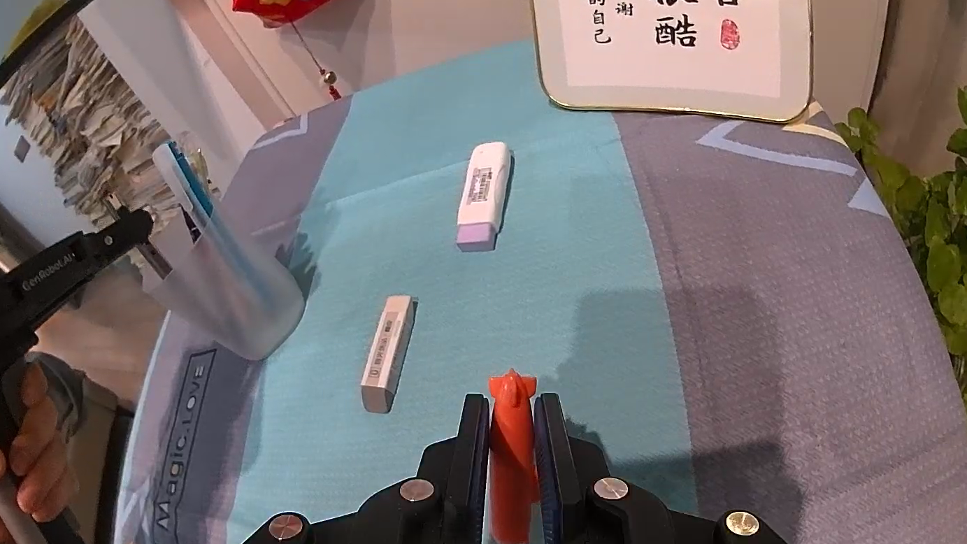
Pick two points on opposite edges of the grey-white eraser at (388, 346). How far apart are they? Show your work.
Physical span ≈ 6.6 cm
Endpoints: (371, 413), (402, 295)
Span in the image = √((402 - 371)² + (413 - 295)²) = 122 px
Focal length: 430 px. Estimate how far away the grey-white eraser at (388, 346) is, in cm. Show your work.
Distance = focal length · physical span / span in the image = 430 · 6.6 / 122 = 23.3 cm
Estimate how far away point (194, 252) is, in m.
0.188
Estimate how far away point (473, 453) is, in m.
0.092
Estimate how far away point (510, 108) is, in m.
0.317
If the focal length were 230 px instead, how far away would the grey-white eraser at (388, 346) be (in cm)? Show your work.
Distance = focal length · physical span / span in the image = 230 · 6.6 / 122 = 12.4 cm
